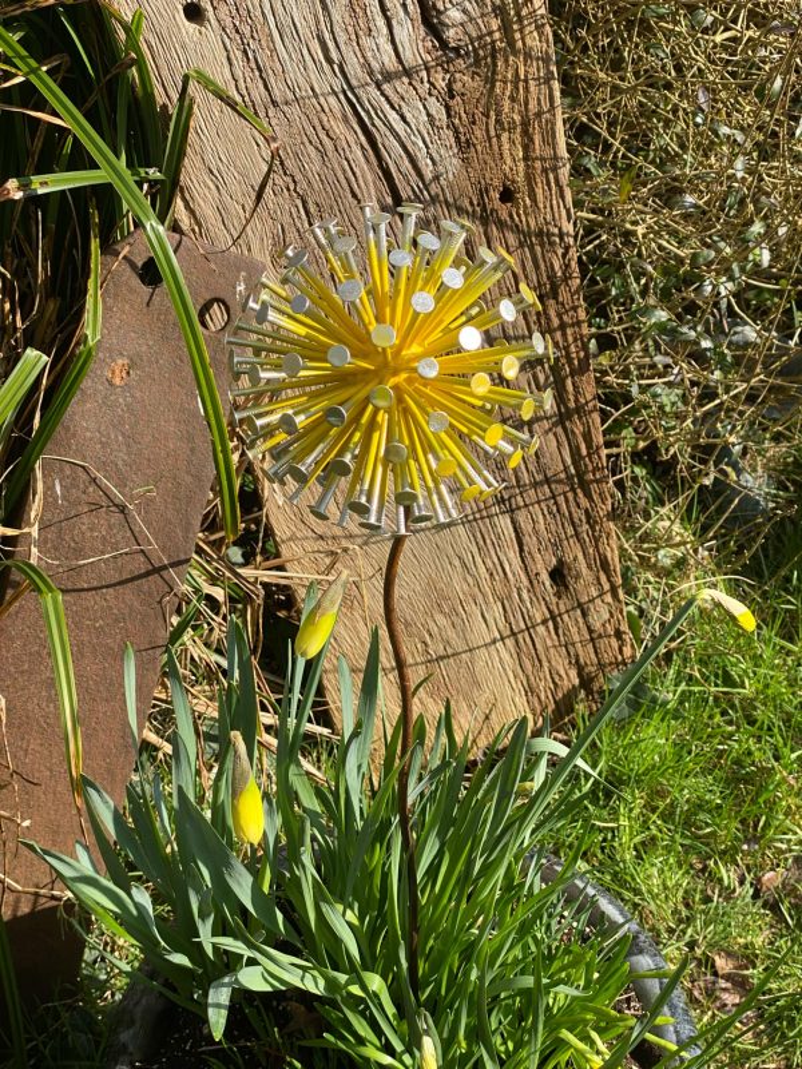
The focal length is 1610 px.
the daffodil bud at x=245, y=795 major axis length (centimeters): 5
